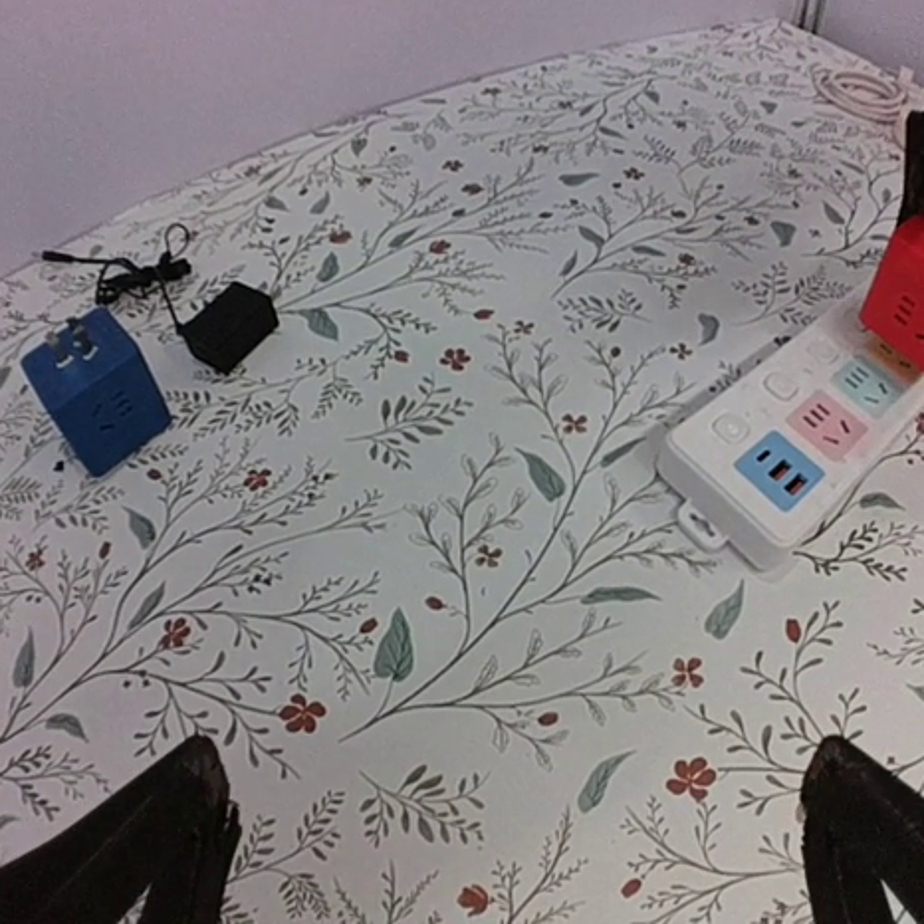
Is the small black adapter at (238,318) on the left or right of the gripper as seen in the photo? Left.
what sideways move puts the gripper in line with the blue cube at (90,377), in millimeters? 218 mm left.
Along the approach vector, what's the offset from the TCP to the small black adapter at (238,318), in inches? About 11.9 in.
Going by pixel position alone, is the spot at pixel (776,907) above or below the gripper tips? Below.
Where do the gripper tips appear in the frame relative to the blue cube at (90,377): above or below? Below.
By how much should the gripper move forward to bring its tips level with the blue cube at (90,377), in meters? About 0.222 m.
